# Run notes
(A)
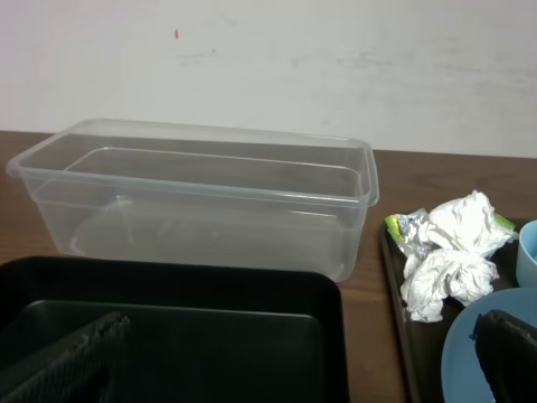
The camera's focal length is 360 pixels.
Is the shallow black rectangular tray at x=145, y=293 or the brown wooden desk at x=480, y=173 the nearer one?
The shallow black rectangular tray.
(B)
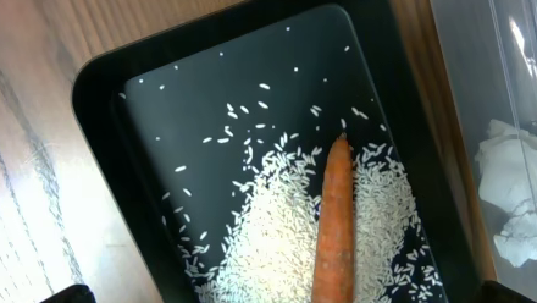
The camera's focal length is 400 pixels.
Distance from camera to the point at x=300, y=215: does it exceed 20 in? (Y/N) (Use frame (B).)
N.
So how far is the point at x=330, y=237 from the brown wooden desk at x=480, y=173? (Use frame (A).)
13.8 in.
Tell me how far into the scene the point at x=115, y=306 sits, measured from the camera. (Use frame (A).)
12.4 in.
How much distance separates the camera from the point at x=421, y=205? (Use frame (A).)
17.6 in.
